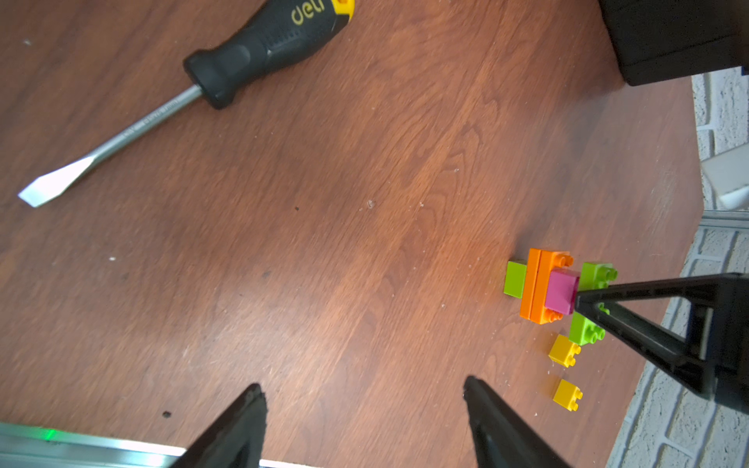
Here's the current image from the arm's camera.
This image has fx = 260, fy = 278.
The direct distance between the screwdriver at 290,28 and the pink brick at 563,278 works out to 10.7 in.
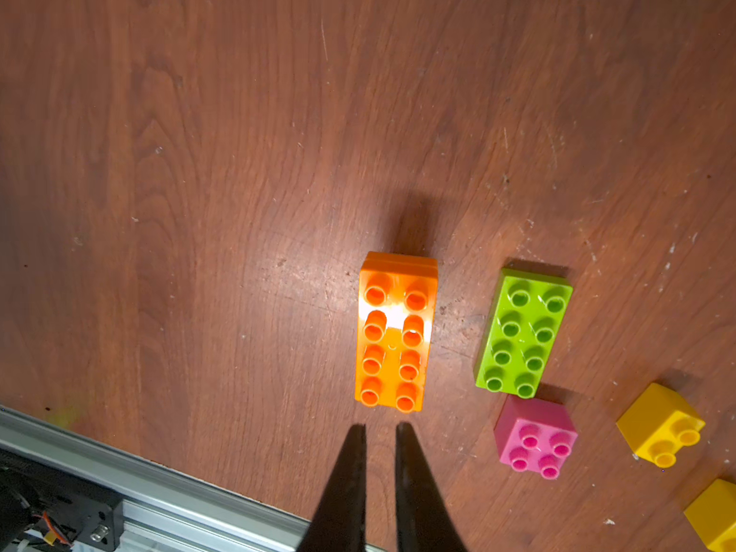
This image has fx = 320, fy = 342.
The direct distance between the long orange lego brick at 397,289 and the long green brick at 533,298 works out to 2.8 in.
